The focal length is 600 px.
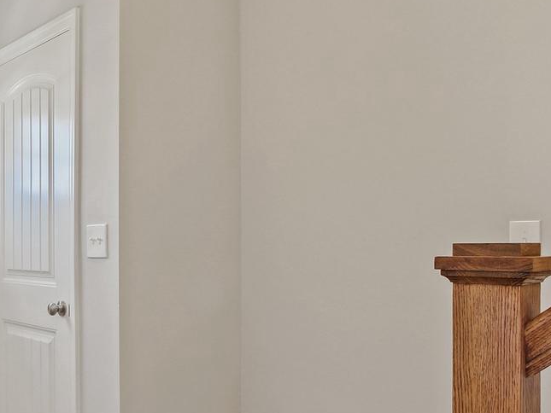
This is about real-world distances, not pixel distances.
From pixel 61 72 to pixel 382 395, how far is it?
1.72m

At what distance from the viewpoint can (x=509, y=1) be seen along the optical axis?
75.2 inches

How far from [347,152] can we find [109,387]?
47.5 inches

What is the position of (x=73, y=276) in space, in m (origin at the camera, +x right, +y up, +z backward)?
(-0.78, -0.27, -2.18)

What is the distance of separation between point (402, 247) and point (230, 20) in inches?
47.4

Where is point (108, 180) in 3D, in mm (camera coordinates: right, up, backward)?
(-611, 95, -2107)

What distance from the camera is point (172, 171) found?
7.42ft

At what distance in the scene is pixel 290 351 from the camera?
7.70ft

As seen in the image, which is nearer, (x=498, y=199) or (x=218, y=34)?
(x=498, y=199)

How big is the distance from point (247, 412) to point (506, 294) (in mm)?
1809

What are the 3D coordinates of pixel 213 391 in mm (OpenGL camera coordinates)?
(-261, -754, -2383)

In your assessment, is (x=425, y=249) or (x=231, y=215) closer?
(x=425, y=249)

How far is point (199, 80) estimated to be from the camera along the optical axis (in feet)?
7.83

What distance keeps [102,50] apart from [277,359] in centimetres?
137

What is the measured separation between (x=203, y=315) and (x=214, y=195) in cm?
49

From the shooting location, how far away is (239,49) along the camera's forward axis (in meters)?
2.58

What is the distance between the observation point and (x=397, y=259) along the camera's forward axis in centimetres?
208

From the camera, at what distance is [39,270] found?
7.83 feet

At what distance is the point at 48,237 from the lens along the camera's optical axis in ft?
7.73

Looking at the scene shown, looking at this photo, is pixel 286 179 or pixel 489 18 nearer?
pixel 489 18

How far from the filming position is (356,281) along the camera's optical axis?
85.6 inches
